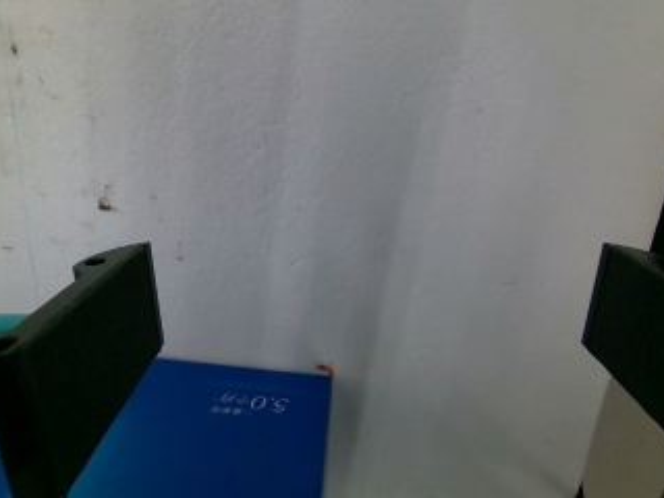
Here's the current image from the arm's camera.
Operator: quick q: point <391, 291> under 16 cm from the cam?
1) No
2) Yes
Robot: 1) No
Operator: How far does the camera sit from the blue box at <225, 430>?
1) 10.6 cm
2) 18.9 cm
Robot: 2) 18.9 cm
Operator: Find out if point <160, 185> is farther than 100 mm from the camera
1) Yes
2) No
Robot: 1) Yes
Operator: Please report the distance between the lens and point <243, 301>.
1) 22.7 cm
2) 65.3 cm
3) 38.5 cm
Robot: 1) 22.7 cm
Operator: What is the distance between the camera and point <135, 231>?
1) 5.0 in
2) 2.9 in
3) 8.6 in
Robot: 3) 8.6 in
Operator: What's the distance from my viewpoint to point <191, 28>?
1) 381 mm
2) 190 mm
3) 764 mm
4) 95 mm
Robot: 2) 190 mm
